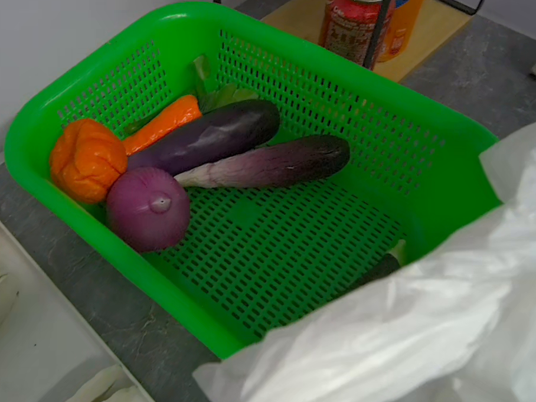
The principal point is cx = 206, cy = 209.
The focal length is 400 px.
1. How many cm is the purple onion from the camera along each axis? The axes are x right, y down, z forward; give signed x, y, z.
-5.6, 0.8, 33.3
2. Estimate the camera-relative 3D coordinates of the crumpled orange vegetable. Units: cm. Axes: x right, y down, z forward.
-10.7, -3.9, 33.6
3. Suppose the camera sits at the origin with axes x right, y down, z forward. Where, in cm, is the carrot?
-5.4, -8.4, 41.6
